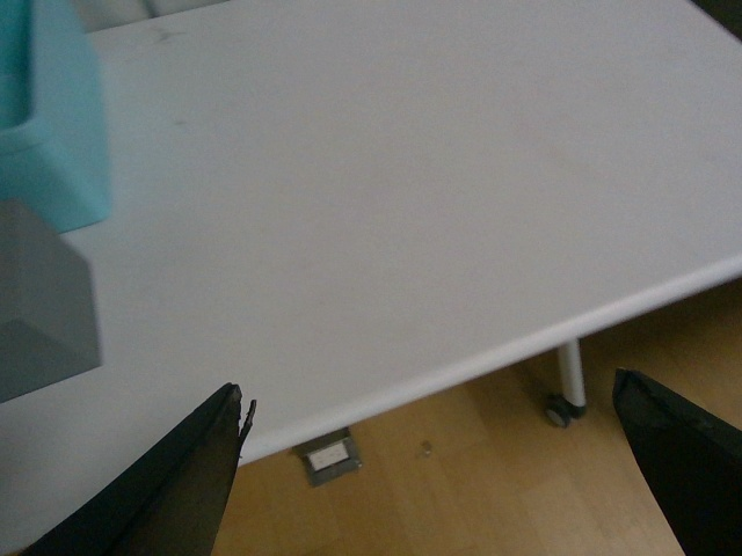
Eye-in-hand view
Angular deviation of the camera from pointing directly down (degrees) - 30 degrees
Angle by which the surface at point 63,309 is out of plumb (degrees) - 1 degree
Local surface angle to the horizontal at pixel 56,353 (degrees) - 87 degrees
